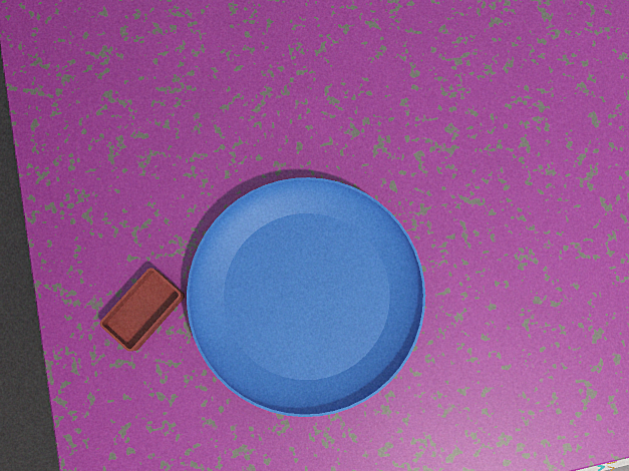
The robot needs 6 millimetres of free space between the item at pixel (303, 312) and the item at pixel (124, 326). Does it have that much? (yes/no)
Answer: yes
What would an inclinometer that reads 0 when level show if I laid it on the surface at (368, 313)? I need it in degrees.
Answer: 0
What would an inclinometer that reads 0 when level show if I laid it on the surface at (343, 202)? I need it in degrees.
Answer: 30
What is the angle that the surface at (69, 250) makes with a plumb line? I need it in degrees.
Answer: 90
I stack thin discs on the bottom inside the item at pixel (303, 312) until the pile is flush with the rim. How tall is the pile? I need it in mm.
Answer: 21
